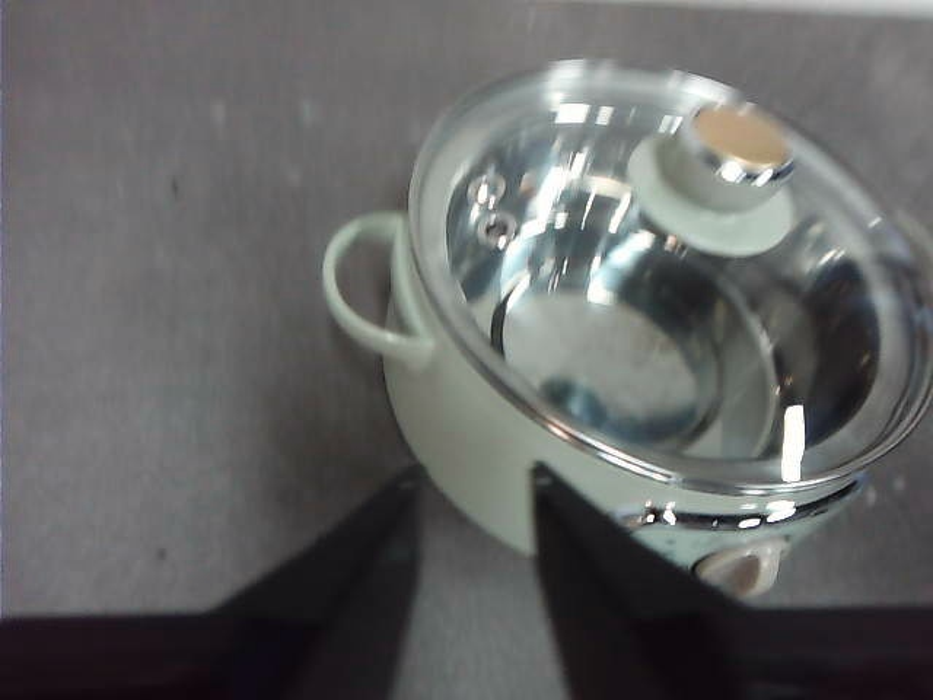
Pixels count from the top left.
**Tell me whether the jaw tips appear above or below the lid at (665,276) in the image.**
The jaw tips appear below the lid at (665,276) in the image.

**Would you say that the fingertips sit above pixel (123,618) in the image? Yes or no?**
Yes.

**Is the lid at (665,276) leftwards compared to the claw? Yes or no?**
No.

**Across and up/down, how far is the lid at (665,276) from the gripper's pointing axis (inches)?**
Shift 4.4 inches right and 1.0 inches down.

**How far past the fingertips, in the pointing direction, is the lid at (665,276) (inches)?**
Close to 10.7 inches.

